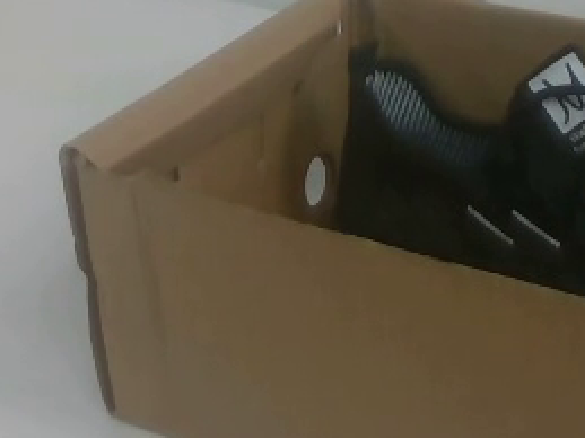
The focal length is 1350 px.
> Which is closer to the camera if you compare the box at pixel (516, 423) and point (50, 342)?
box at pixel (516, 423)
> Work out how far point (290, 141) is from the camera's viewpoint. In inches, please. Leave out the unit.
25.6
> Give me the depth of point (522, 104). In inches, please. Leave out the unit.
22.9
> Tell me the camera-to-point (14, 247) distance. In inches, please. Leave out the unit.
28.3
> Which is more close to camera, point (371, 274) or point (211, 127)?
point (371, 274)
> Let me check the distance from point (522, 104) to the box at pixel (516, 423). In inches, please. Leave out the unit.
6.8
